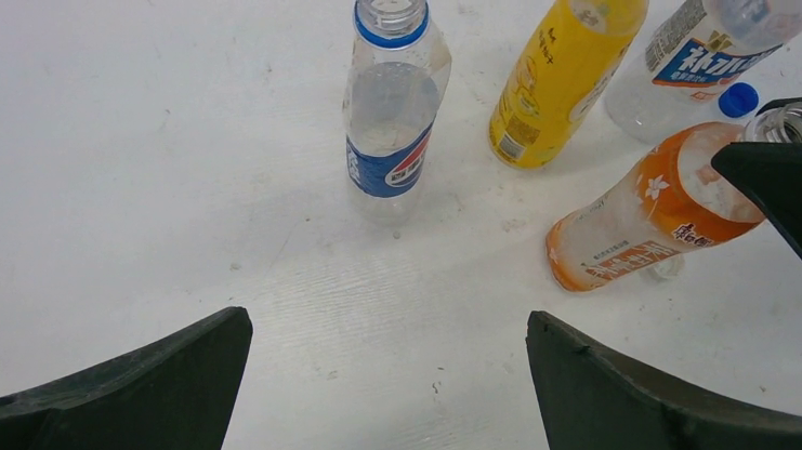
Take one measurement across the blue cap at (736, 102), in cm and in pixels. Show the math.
Real size ~ 3.6 cm
Edge pixels: (725, 114), (752, 87)
Size in pixels = sqrt((752 - 725)**2 + (114 - 87)**2) = 38 px
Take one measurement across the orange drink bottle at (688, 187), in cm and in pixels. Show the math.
Real size ~ 5.9 cm
Edge pixels: (669, 138), (712, 246)
Size in pixels = sqrt((712 - 669)**2 + (246 - 138)**2) = 116 px
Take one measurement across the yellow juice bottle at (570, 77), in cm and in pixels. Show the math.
Real size ~ 5.6 cm
Edge pixels: (524, 50), (599, 94)
Size in pixels = sqrt((599 - 524)**2 + (94 - 50)**2) = 87 px
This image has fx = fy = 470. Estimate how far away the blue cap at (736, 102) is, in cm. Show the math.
Distance = focal length * real size / size in pixels = 470 * 3.6 / 38 = 44.5 cm
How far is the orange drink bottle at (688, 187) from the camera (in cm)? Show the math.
Distance = focal length * real size / size in pixels = 470 * 5.9 / 116 = 23.9 cm
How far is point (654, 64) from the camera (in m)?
0.357
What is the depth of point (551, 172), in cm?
42.1
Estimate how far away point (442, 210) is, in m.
0.409
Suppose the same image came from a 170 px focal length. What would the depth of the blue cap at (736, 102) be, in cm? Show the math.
Distance = focal length * real size / size in pixels = 170 * 3.6 / 38 = 16.1 cm
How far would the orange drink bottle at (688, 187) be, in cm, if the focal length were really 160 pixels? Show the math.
Distance = focal length * real size / size in pixels = 160 * 5.9 / 116 = 8.1 cm
